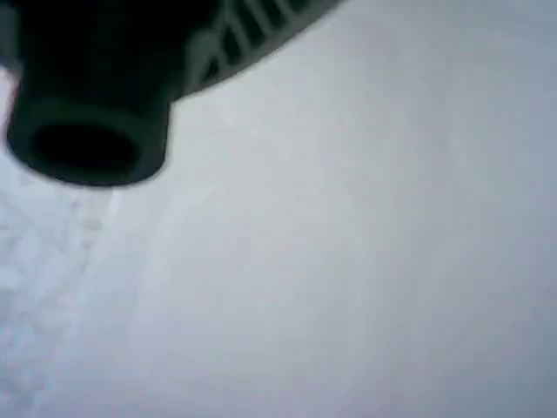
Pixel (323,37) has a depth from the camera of 200 mm.
